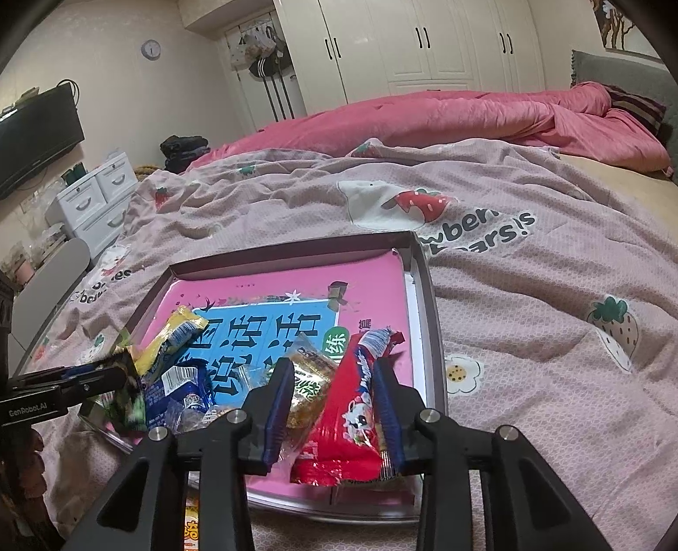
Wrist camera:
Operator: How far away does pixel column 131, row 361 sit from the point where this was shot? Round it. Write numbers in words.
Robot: sixteen centimetres
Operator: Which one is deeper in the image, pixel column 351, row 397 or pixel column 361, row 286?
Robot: pixel column 361, row 286
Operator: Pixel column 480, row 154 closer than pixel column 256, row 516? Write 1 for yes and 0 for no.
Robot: 0
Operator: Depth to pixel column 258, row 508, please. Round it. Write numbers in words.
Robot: nine centimetres
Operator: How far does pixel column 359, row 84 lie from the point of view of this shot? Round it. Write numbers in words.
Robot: one hundred ninety-nine centimetres
